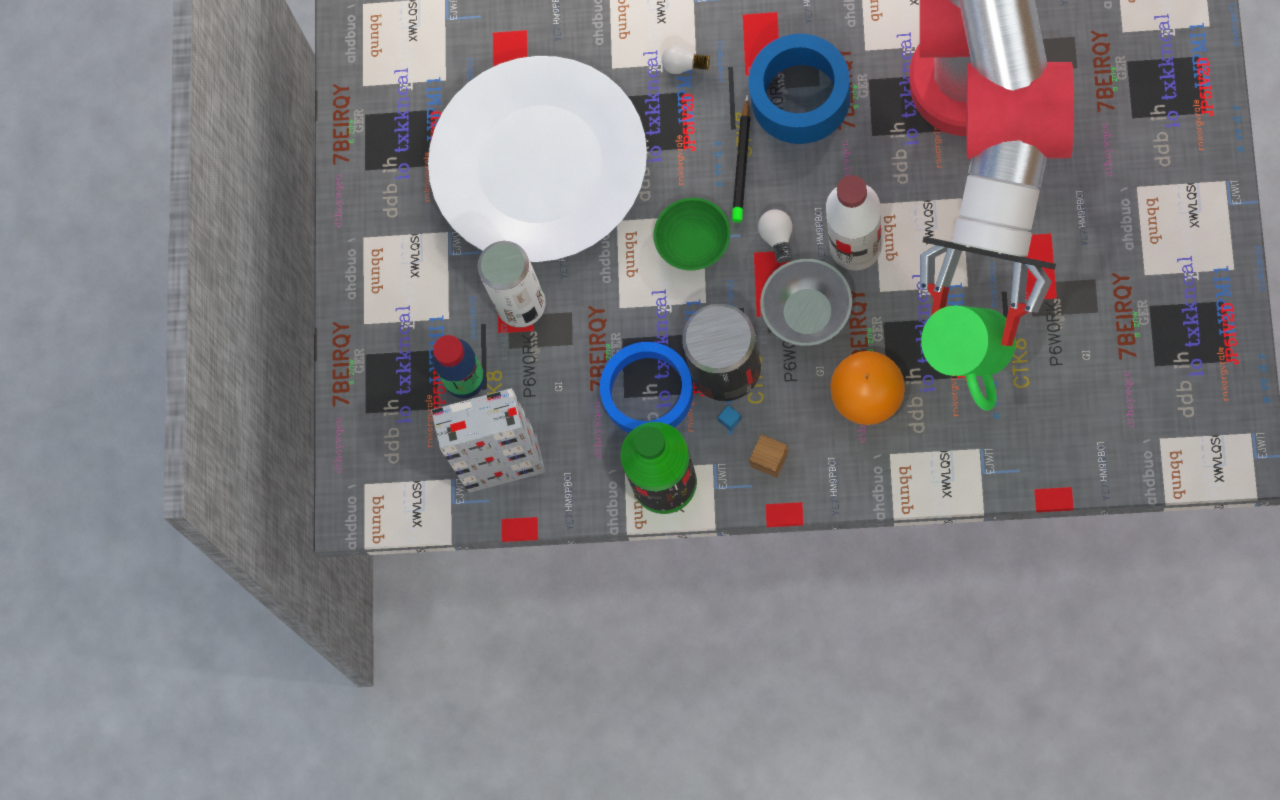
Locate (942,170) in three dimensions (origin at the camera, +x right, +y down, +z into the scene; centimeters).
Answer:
(32.2, -24.5, 283.1)

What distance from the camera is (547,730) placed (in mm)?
3439

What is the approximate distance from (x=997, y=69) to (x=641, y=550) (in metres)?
1.108

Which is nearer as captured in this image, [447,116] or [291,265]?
[447,116]

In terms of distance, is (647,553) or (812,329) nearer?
(812,329)

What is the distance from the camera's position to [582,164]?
113.02 inches

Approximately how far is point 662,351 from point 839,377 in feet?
0.635

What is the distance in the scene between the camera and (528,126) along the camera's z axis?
9.480ft

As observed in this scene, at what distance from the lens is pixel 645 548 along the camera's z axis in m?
3.494

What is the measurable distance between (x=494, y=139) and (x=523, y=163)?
0.043 metres

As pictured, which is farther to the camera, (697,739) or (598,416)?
(697,739)

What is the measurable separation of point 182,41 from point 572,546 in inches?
40.61

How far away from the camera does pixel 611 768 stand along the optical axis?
11.211 feet

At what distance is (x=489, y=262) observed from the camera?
271.1 centimetres

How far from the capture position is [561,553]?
3.503 meters

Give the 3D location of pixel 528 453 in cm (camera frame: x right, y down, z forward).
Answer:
(-11.3, 5.4, 270.3)

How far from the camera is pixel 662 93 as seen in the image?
2889mm

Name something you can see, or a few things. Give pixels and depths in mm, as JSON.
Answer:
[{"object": "bottle", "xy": [854, 224], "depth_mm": 2688}]
